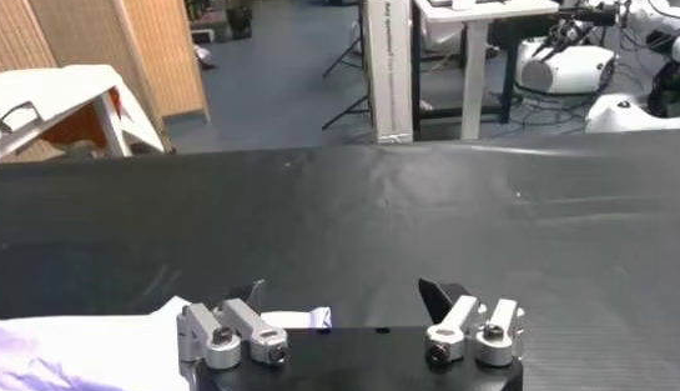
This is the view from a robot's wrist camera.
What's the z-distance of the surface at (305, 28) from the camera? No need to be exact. ~4.8 metres
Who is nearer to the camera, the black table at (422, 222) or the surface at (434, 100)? the black table at (422, 222)
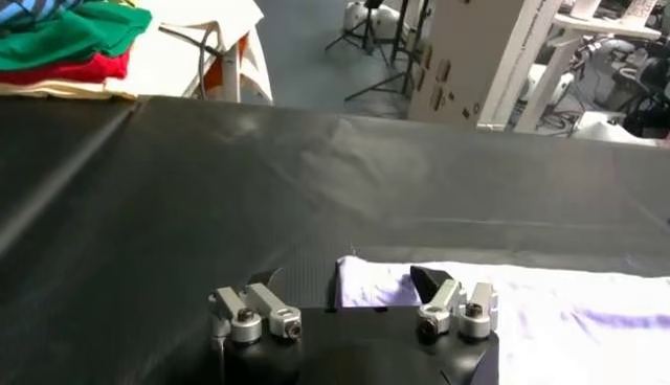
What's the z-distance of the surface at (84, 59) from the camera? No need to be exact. ~0.3 metres
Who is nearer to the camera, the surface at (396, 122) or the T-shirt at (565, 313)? the T-shirt at (565, 313)
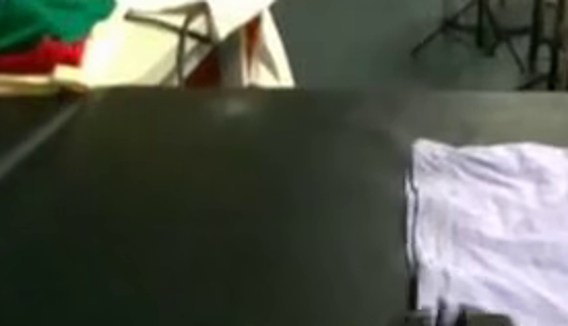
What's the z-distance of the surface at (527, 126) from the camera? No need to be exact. ~0.5 metres
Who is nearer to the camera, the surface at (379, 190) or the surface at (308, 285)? the surface at (308, 285)
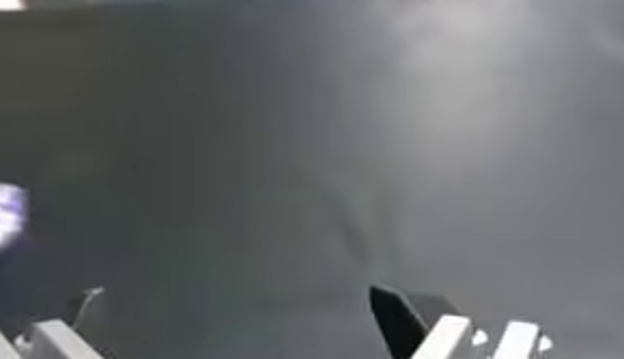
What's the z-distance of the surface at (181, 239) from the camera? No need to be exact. ~0.4 metres
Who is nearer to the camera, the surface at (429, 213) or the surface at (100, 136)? the surface at (429, 213)
